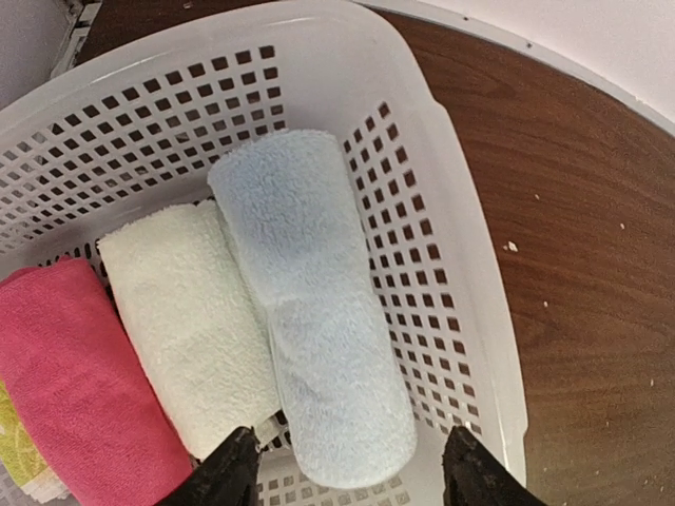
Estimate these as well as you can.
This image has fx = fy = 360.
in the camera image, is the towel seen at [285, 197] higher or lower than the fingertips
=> Higher
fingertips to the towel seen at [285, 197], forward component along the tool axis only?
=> 0.082 m
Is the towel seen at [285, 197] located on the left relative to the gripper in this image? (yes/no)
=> Yes
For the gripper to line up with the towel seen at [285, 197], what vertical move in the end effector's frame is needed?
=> Up 0.052 m
